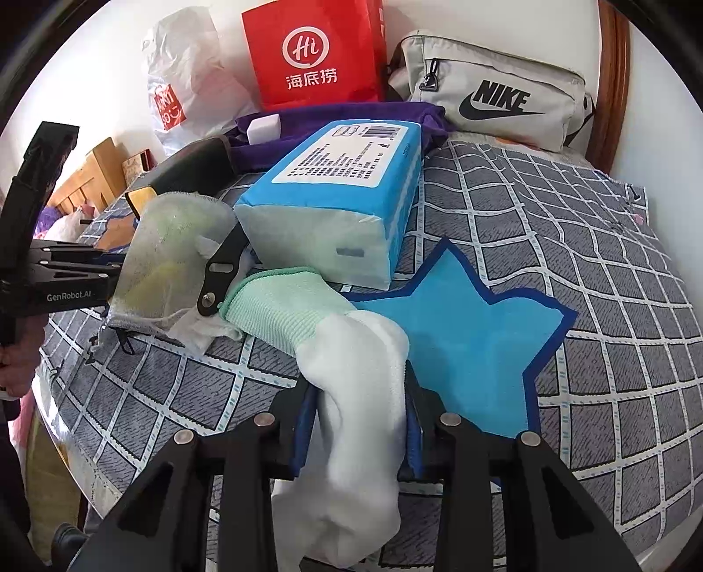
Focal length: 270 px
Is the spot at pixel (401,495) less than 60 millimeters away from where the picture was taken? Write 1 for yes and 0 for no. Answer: 0
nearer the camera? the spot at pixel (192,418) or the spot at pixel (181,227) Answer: the spot at pixel (192,418)
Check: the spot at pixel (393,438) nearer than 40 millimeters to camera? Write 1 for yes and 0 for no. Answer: 0
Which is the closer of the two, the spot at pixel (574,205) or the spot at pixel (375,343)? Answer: the spot at pixel (375,343)
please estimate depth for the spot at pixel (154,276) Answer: about 145 millimeters
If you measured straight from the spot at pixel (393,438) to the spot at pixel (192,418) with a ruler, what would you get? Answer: about 107 millimeters
